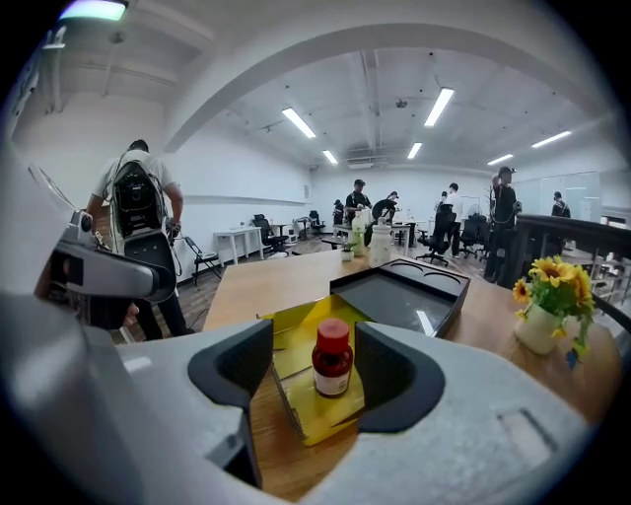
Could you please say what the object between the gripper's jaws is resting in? In an open yellow box
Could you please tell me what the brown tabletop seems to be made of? Wood or wood-look laminate
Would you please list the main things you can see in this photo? There is a red-capped bottle, an open yellow box, a black tray, a pot of yellow flowers, tables, chairs and several people.
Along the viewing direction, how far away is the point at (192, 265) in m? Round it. 2.3 m
